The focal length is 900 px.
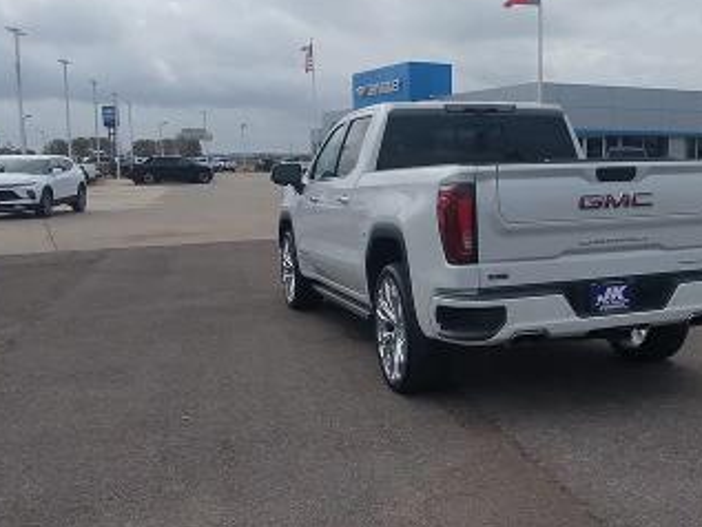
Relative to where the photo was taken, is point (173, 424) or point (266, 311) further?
point (266, 311)

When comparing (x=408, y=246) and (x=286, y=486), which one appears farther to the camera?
(x=408, y=246)

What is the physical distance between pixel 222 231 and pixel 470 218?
1461 centimetres

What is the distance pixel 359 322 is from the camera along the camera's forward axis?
8.48 m

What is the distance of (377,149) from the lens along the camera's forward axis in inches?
267

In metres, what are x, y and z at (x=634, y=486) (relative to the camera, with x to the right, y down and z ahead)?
(1.31, 1.03, 4.09)

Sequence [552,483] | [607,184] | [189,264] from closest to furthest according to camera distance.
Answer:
[552,483] < [607,184] < [189,264]

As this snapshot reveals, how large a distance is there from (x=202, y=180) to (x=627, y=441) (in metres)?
50.3

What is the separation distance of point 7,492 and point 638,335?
4123 mm

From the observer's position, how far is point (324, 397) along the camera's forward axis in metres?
5.86

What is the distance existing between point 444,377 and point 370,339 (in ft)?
6.73

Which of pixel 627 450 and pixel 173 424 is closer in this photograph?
pixel 627 450

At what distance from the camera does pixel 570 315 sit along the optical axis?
5.07m

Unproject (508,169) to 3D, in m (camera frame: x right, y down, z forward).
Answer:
(0.88, -0.53, 4.98)

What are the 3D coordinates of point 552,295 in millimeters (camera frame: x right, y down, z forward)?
(1148, 184, 5057)

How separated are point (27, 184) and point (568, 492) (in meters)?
21.2

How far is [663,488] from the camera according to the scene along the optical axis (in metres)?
4.03

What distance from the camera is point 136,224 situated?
70.4 feet

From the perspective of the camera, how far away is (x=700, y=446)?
4.56 m

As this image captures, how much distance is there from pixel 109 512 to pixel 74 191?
2285 centimetres

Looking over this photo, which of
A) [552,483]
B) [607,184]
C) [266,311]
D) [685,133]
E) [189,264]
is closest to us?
[552,483]

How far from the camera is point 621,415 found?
515 cm

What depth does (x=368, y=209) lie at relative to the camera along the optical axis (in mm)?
6317
